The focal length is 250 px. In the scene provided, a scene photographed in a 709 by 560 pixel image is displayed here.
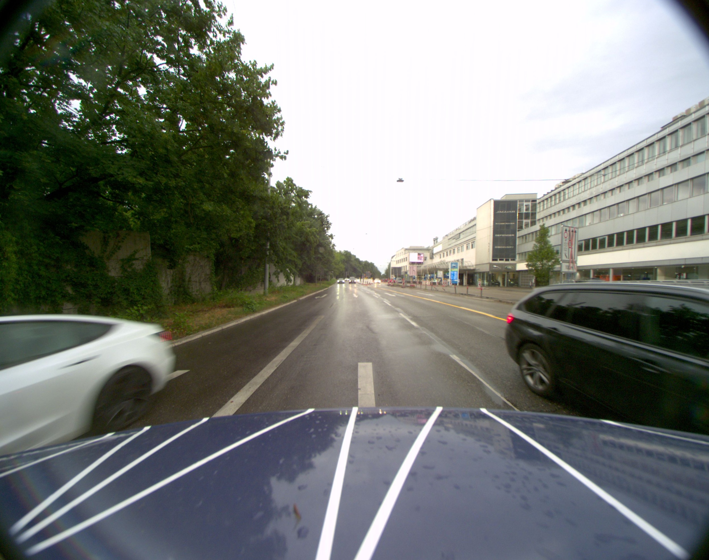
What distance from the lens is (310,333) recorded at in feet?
26.1

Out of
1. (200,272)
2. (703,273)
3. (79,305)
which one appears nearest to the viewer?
(79,305)

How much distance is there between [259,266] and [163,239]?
8.92 m

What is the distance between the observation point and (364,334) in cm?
757

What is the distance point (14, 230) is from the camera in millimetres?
5852

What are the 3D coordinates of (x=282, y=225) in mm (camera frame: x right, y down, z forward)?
(-4918, -3842, 16647)

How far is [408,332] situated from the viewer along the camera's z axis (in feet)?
24.4

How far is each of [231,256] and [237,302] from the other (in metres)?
4.28

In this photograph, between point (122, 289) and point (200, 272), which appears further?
point (200, 272)

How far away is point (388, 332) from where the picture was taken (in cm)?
768

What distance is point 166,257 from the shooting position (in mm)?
10795

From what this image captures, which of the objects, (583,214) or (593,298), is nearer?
(593,298)

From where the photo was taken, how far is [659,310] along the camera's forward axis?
6.89ft

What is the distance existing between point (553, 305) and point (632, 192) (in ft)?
126

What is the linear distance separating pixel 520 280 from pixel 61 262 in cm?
6337

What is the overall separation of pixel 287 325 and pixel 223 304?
5684 millimetres

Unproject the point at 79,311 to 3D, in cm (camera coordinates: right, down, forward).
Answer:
(-819, 85, 737)

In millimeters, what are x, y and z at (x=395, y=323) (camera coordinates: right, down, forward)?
(1457, 1481, 9152)

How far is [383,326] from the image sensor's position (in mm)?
8662

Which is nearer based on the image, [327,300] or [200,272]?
[200,272]

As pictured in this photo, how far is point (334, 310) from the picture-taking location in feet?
42.7

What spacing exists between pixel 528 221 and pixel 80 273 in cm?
6977

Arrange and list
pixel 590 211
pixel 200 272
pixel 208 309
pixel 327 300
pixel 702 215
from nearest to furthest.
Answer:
pixel 208 309
pixel 200 272
pixel 327 300
pixel 702 215
pixel 590 211
